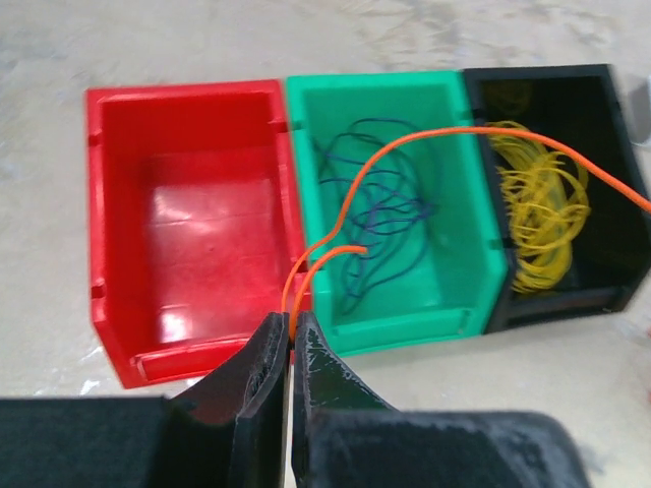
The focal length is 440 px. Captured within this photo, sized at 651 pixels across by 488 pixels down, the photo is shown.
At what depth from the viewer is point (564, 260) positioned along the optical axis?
0.348m

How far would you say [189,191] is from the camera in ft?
1.087

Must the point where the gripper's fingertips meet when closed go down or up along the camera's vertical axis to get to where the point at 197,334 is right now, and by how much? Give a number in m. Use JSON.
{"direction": "down", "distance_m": 0.039}

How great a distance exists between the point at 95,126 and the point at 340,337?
19.6 cm

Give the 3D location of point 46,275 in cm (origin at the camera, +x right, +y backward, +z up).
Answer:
(-19.8, -30.4, -2.2)

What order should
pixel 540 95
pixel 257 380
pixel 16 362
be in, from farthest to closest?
pixel 540 95 → pixel 16 362 → pixel 257 380

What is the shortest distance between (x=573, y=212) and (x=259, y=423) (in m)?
0.362

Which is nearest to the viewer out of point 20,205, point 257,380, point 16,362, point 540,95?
point 257,380

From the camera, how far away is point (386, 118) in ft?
1.044

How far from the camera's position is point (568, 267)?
0.363 meters

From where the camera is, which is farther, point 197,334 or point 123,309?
point 197,334

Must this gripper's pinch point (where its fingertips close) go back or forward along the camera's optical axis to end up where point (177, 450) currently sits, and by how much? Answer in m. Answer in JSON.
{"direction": "back", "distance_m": 0.112}

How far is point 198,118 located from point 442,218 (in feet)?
0.609

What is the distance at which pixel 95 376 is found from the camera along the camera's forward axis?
29.4 cm

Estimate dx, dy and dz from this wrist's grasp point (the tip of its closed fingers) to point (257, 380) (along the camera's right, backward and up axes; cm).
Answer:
(-0.3, 6.2, -0.1)

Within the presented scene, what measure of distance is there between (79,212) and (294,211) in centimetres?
17.2

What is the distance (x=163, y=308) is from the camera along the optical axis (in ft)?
1.016

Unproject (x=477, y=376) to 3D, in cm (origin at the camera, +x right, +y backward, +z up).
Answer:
(11.6, -33.5, -10.2)

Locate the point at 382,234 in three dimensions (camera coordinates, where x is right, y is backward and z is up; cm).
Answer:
(4.5, -34.5, 0.7)

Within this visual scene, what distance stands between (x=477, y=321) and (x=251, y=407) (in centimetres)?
26.0

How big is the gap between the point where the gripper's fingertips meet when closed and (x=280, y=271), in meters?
0.181

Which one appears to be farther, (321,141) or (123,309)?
(321,141)

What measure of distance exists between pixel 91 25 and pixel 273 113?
20.2 centimetres

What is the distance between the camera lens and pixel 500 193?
0.283m

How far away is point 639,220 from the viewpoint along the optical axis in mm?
304

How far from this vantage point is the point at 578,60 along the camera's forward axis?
1.380ft

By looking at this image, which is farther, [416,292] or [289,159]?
[416,292]
